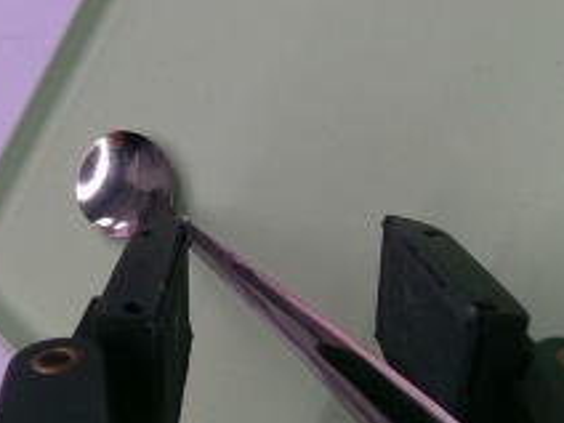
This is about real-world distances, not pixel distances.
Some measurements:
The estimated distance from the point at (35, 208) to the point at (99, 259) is 2.0 in.
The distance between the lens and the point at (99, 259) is 7.8 in.
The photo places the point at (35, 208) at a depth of 9.0 in.
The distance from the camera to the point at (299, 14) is 7.4 in.
